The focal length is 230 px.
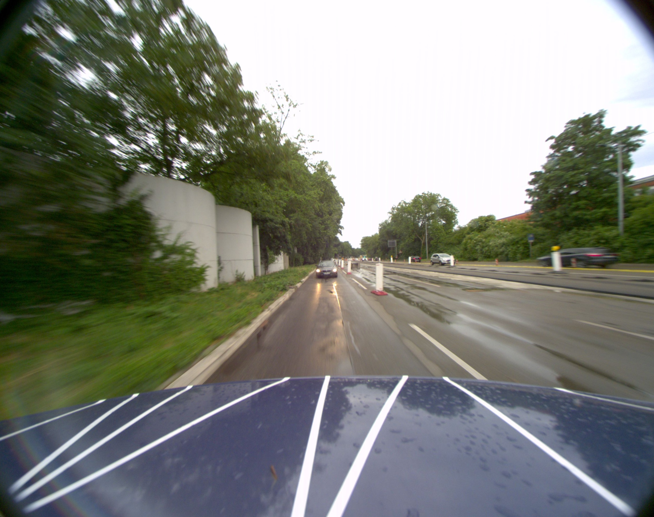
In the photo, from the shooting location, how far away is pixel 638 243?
56.2 ft

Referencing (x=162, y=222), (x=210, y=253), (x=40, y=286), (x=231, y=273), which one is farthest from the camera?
(x=231, y=273)

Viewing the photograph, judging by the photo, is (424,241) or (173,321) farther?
(424,241)

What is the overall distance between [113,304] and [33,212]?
3.07m

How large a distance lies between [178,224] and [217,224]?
392 centimetres

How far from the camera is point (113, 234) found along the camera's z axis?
7139 millimetres

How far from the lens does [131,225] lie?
745cm

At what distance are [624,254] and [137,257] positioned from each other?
1004 inches

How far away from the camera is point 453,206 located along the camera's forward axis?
58030mm

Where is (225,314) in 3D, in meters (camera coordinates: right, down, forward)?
(-2.84, 1.48, 6.38)

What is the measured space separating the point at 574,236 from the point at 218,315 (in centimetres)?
3112

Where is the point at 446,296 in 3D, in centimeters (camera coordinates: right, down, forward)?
(456, 135, 883)

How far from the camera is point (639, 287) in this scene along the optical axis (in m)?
8.18

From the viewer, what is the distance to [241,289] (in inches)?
427

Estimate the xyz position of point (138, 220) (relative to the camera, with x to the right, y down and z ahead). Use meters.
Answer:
(-6.19, -1.31, 7.49)

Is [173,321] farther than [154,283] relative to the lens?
No

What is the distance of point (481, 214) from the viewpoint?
4202 centimetres

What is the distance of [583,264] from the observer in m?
15.9

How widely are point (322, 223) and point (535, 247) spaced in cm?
3809

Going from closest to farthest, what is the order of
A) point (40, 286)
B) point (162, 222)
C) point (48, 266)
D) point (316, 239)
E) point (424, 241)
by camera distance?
1. point (48, 266)
2. point (40, 286)
3. point (162, 222)
4. point (316, 239)
5. point (424, 241)

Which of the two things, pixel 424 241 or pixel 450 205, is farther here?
pixel 424 241

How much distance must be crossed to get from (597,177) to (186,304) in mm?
34122

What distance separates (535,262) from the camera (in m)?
25.4
